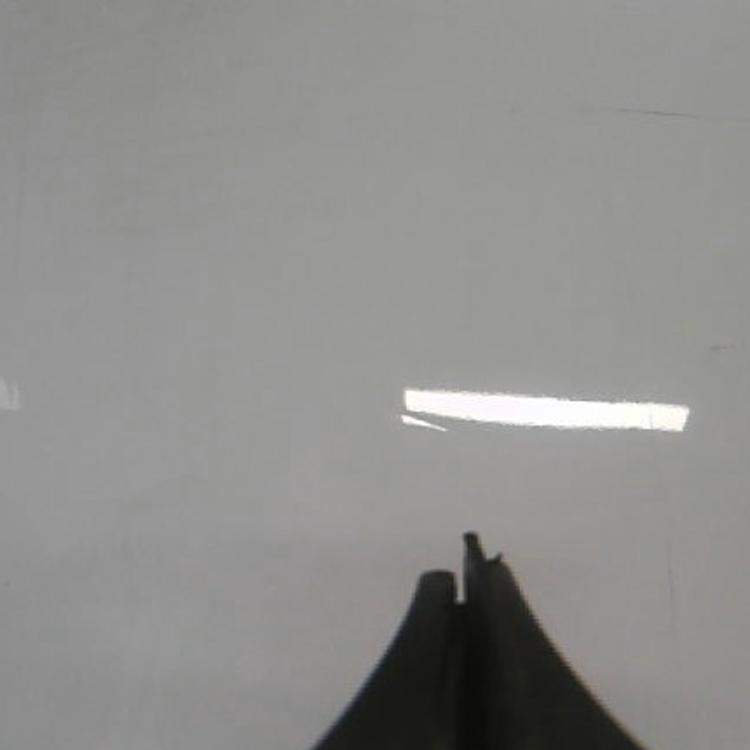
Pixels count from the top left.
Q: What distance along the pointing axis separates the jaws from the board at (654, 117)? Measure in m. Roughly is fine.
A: 0.27 m
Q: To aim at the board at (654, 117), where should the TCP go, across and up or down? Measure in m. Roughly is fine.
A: right: 0.08 m, up: 0.06 m
